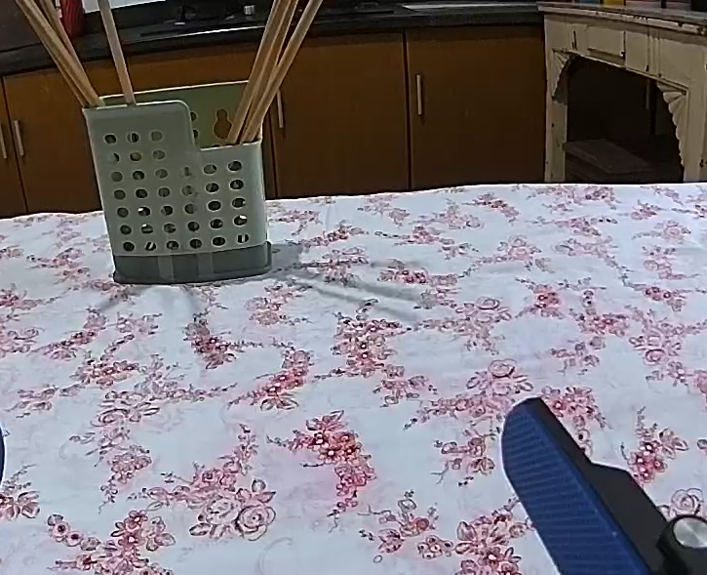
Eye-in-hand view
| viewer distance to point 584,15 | 1220 millimetres |
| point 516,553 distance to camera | 237 millimetres |
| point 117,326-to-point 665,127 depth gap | 1281 millimetres |
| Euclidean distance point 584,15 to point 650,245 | 956 millimetres |
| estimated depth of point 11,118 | 1494 millimetres |
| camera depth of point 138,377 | 352 millimetres |
